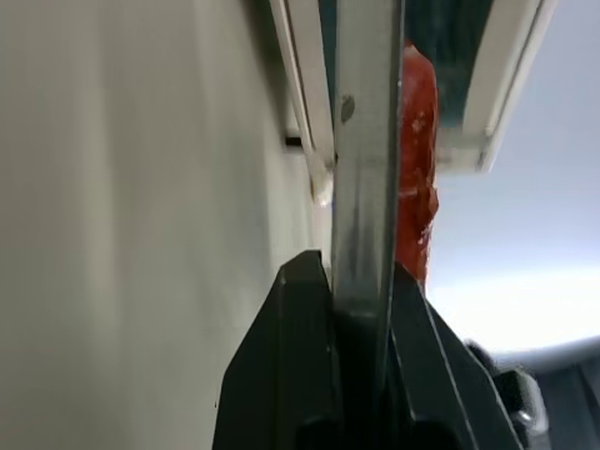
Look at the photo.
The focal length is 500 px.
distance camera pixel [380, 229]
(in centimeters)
6.3
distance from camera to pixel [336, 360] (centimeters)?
6.1
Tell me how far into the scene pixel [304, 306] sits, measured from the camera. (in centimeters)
6.9
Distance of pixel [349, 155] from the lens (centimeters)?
6.2
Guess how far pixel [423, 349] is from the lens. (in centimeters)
6.3
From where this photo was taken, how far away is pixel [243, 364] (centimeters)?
6.4
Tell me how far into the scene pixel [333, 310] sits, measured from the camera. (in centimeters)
6.6
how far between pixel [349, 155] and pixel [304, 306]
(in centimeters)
2.2
